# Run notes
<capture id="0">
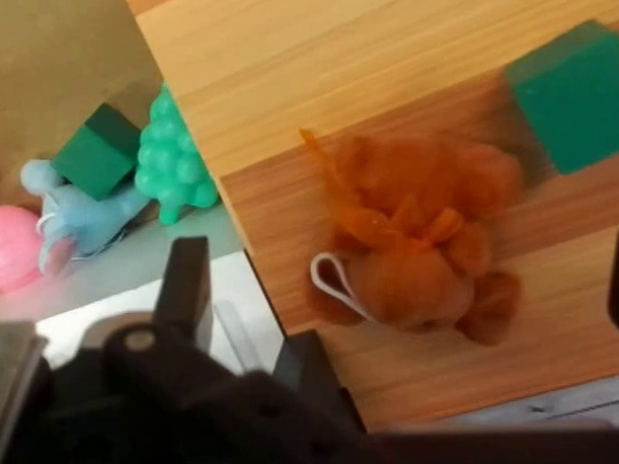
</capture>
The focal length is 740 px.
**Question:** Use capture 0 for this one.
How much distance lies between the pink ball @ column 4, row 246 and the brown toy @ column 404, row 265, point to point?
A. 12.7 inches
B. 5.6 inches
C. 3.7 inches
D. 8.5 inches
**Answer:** D

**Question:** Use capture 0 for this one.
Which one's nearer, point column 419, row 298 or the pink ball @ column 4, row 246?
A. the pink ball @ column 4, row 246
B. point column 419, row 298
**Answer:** B

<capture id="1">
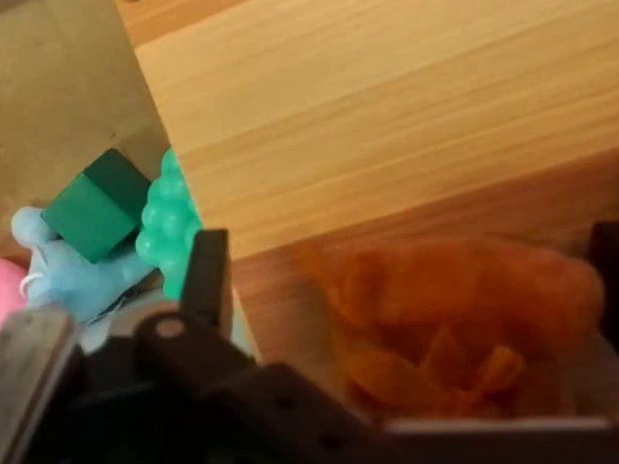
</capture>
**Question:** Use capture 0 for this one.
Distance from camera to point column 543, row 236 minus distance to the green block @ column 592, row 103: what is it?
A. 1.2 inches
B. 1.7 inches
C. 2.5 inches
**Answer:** B

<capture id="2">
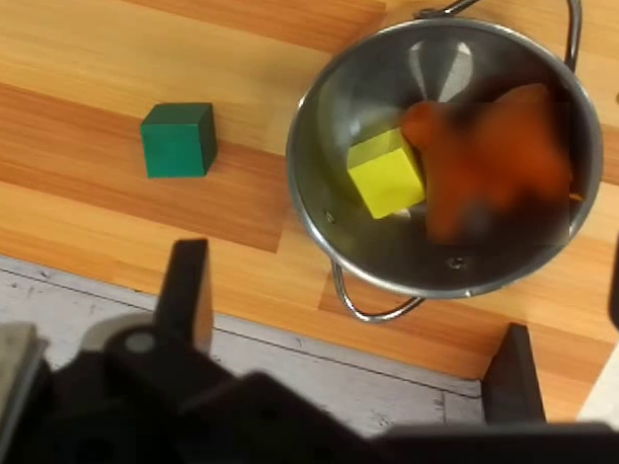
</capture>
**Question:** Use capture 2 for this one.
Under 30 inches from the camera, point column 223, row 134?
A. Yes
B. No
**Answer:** A

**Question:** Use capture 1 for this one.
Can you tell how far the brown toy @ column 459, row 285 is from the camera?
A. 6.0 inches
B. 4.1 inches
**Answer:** A

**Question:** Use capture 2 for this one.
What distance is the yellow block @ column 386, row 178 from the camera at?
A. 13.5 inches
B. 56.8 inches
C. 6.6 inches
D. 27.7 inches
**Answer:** A

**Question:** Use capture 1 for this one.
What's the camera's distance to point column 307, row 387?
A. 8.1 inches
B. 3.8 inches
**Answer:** B

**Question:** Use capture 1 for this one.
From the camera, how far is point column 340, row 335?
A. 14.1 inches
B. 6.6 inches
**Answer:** B

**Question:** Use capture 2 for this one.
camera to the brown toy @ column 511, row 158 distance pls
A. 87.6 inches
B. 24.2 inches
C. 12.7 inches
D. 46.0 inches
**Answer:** C

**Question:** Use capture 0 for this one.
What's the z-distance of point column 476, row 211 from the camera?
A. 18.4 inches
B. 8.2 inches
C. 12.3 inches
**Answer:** B

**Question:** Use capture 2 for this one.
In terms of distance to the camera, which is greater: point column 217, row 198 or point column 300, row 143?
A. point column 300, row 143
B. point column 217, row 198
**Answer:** B

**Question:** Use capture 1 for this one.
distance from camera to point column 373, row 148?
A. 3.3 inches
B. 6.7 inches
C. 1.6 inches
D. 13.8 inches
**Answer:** B

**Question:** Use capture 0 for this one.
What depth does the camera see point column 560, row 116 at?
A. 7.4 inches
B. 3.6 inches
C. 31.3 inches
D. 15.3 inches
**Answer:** A

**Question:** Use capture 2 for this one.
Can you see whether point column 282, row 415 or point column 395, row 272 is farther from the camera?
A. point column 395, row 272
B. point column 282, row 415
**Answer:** A

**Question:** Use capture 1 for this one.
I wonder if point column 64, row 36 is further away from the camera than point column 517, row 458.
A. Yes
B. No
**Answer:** A

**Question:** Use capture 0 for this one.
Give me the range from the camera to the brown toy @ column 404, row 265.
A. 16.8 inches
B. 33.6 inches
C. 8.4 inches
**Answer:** C

